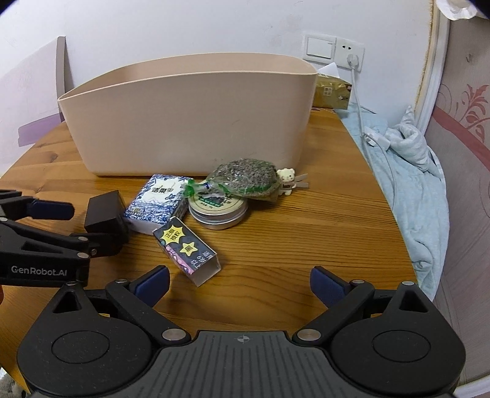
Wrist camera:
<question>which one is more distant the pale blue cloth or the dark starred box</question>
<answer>The pale blue cloth</answer>
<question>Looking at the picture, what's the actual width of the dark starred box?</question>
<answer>Around 1.0 in</answer>
